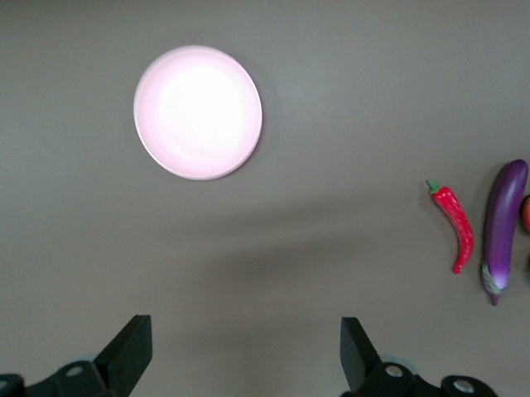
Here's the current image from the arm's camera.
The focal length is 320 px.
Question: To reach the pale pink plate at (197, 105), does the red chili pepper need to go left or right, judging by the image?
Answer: left

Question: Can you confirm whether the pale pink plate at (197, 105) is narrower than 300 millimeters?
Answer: yes

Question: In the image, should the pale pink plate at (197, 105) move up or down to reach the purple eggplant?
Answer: down

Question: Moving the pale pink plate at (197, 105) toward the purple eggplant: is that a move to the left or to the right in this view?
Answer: right

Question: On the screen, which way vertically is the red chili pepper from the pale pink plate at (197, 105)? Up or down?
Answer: down

